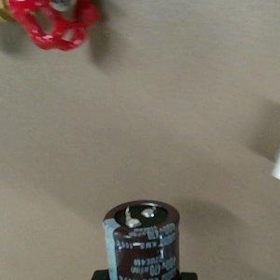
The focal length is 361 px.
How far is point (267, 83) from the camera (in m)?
0.164
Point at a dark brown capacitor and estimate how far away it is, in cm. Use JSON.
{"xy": [142, 253], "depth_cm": 13.1}
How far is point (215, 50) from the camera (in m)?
0.167
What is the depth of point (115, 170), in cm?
20.0
